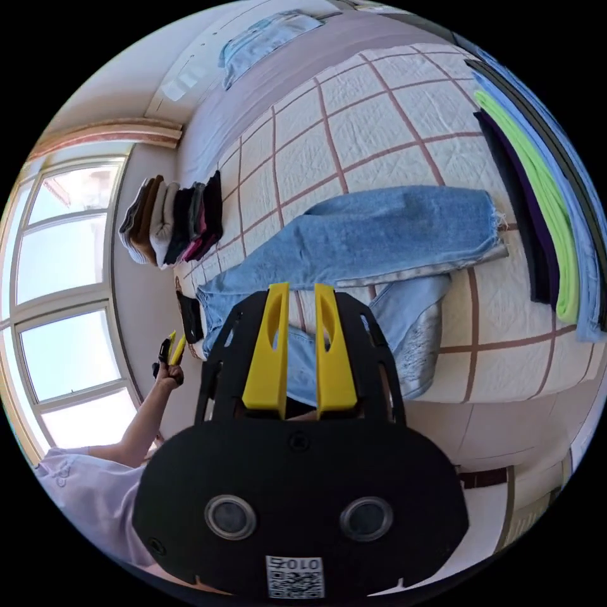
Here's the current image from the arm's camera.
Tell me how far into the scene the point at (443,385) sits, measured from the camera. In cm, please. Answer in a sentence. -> The point at (443,385) has a depth from the camera of 30.5 centimetres.
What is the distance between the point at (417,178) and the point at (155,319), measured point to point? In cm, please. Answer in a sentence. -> Taking depth into account, the point at (417,178) and the point at (155,319) are 195.0 centimetres apart.
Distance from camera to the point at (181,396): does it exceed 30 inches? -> Yep.
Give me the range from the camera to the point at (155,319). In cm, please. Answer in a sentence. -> The camera is separated from the point at (155,319) by 128.8 centimetres.
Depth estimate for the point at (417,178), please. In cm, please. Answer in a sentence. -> From the viewpoint of this photo, the point at (417,178) is 26.2 centimetres away.
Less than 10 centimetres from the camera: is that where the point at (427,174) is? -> Nope.
